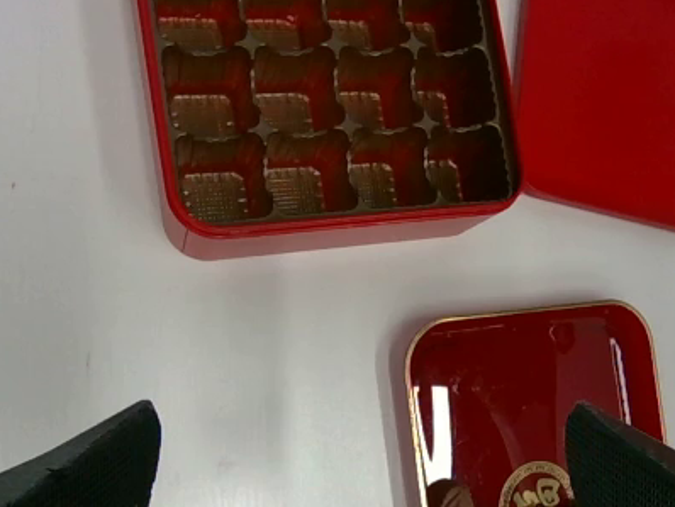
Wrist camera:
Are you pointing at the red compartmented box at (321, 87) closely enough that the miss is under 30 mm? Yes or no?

no

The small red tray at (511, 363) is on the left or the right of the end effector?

right

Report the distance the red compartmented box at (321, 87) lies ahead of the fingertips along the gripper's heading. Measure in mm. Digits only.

253

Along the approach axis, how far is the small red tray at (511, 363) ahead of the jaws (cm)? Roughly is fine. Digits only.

16

